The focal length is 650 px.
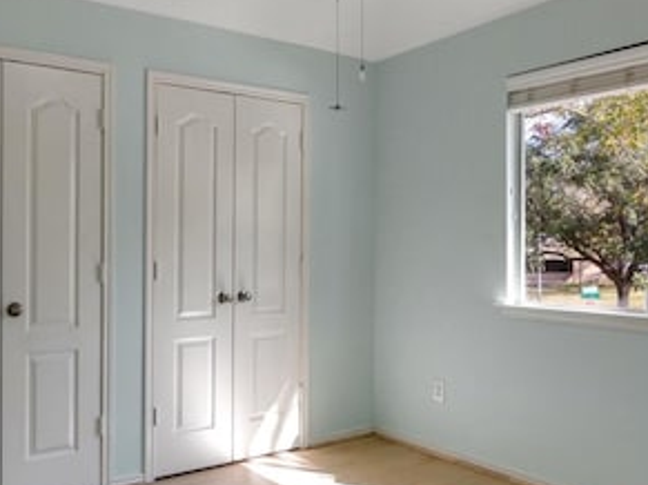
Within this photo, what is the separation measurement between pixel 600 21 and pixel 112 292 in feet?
9.27

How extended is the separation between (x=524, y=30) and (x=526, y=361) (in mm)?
1814

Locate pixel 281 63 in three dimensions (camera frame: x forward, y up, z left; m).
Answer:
(4.04, 1.12, 0.28)

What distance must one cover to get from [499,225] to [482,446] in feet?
4.21

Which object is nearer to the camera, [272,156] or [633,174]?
[633,174]

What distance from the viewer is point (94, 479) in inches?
130

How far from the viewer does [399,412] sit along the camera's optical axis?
171 inches

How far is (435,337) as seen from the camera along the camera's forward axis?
162 inches

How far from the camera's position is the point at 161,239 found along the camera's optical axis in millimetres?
3524

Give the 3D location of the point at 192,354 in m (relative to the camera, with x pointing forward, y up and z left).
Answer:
(3.66, -0.65, 0.77)

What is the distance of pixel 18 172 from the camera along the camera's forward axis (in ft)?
9.96

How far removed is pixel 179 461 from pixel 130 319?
88cm

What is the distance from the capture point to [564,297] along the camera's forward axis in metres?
3.63

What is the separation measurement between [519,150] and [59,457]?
2992mm

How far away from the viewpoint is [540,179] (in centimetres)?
372

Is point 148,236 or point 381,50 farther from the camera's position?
point 381,50

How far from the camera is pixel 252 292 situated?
3.93 metres

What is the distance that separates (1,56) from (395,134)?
2.46 m

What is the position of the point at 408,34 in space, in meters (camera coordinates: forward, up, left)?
(4.15, 1.32, -0.52)

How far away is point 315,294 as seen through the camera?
424cm
